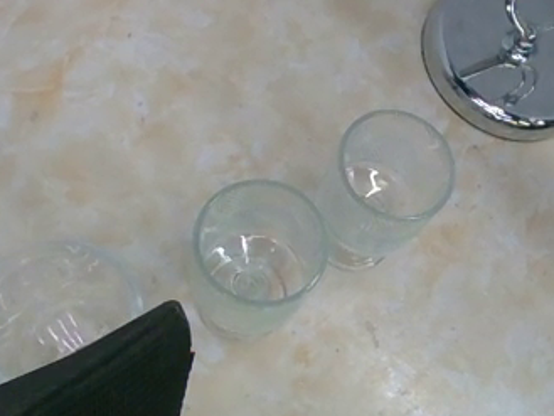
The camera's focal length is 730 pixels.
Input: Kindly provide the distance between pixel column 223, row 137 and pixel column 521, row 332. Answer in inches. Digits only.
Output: 9.7
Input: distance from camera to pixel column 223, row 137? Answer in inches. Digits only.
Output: 20.3
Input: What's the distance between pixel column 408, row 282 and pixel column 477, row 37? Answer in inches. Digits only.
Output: 8.0
